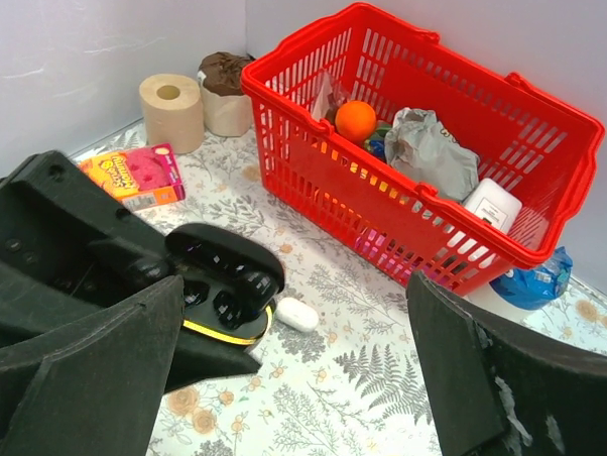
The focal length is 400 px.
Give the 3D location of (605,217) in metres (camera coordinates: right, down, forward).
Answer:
(0.504, -0.018, 0.660)

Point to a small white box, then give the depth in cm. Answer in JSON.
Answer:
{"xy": [490, 204], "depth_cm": 61.8}

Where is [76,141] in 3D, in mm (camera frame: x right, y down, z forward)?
(-444, -168, 765)

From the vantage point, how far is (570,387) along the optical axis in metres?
0.060

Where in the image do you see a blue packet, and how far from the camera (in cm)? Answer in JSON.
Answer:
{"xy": [534, 281], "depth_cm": 56.8}

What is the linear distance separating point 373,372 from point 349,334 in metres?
0.065

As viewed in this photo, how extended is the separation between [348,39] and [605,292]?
2.136ft

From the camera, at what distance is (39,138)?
0.703 m

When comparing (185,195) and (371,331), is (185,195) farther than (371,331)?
Yes

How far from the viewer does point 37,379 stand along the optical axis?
0.065 meters

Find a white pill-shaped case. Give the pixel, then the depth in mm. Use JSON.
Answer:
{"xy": [296, 312], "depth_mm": 584}

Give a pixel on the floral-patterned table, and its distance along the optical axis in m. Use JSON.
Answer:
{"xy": [379, 390], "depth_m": 0.560}

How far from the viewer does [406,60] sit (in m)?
0.699

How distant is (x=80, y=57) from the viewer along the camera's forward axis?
0.668 m

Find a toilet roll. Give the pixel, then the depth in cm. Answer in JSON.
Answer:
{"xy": [170, 110], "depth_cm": 67.6}

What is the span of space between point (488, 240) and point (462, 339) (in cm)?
38.6

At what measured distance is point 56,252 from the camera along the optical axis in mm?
176

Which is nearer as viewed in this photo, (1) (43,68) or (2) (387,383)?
(2) (387,383)

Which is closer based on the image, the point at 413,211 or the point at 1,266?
the point at 1,266

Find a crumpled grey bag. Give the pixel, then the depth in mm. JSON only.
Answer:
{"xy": [430, 153], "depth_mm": 639}

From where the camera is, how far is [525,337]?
0.288 feet

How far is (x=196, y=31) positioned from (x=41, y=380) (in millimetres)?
891

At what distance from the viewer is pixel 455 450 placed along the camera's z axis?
0.104 metres
